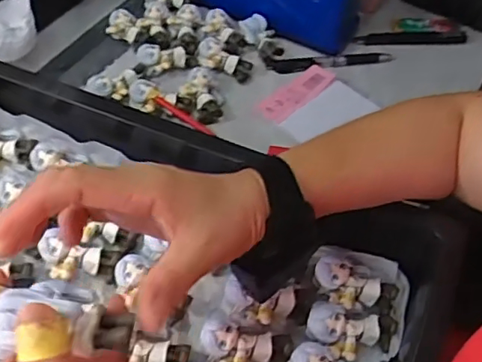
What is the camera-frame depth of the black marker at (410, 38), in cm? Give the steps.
Edges: (353, 38), (467, 38)
True span across the view ≈ 12.4 cm
Apparent span = 467 - 353 = 114 px
Focal length ≈ 560 px
Distance = focal length × true span / apparent span = 560 × 12.4 / 114 = 60.9 cm
